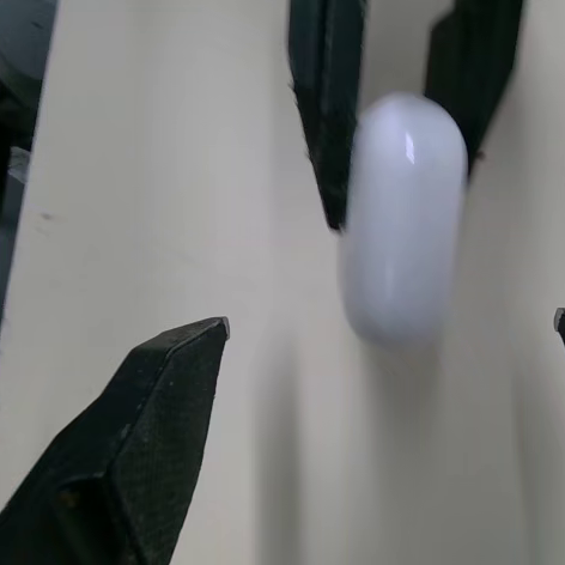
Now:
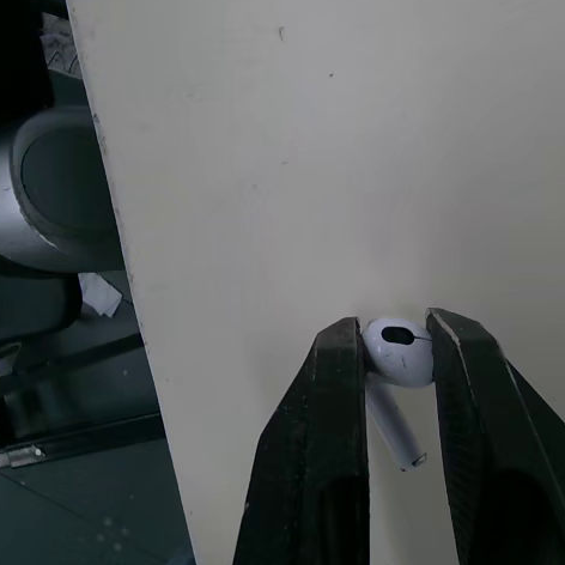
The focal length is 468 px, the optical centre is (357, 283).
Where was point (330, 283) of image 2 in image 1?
out of view
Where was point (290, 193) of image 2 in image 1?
out of view
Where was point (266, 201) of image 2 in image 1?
out of view
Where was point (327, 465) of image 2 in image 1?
on the gripper
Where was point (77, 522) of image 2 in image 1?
out of view
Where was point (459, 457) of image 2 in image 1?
on the gripper
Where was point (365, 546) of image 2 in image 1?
on the gripper
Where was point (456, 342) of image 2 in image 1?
on the gripper
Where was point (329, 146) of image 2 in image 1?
out of view
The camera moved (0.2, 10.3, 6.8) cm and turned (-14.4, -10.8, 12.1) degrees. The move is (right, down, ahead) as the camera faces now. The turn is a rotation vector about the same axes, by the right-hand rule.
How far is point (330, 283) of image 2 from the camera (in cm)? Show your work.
Match in image 1: out of view, so can't triangulate
Depth ≈ 11.3 cm
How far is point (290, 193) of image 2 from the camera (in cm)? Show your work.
Match in image 1: out of view, so can't triangulate
Depth ≈ 11.3 cm
